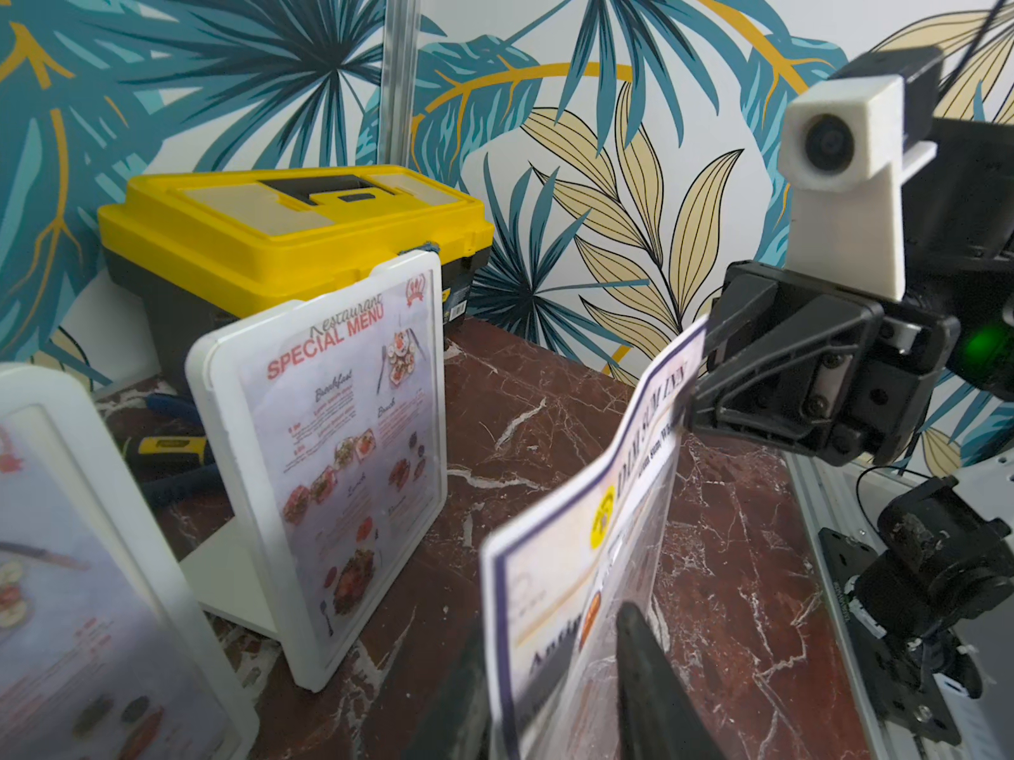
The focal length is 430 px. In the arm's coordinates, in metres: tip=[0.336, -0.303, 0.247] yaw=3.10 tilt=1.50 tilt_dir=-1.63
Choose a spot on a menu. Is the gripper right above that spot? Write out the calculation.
Menu: at (568, 560)
Spot straight below the gripper: (557, 619)
Error right in the picture ~ -0.005 m (measured in the arm's xy plane; from this camera angle, the point appears right of the landing spot)
Error up in the picture ~ -0.004 m
Picture right, in the arm's axes = (cos(yaw), sin(yaw)) = (cos(3.10), sin(3.10)) = (-0.999, 0.042)
Picture up, in the arm's axes = (-sin(yaw), cos(yaw)) = (-0.042, -0.999)
Move = error right * picture right + error up * picture up = -0.005 * (-0.999, 0.042) + (-0.004) * (-0.042, -0.999) = (0.005, 0.004) m
New position = tip + move = (0.336, -0.303) + (0.005, 0.004) = (0.341, -0.299) m
Length of the move = sqrt(0.005**2 + 0.004**2) = 0.006 m
Lined up (within 0.02 m)? 0.006 < 0.02, so yes
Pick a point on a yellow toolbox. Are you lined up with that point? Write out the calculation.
Yellow toolbox: at (226, 244)
Spot straight below the gripper: (557, 619)
Error right in the picture ~ -0.231 m
Error up in the picture ~ 0.251 m
Picture right, in the arm's axes = (cos(yaw), sin(yaw)) = (cos(3.10), sin(3.10)) = (-0.999, 0.042)
Picture up, in the arm's axes = (-sin(yaw), cos(yaw)) = (-0.042, -0.999)
Move = error right * picture right + error up * picture up = -0.231 * (-0.999, 0.042) + 0.251 * (-0.042, -0.999) = (0.220, -0.260) m
New position = tip + move = (0.336, -0.303) + (0.220, -0.260) = (0.556, -0.563) m
Length of the move = sqrt(0.220**2 + (-0.260)**2) = 0.341 m
Lined up (within 0.02 m)? 0.341 >= 0.02, so no
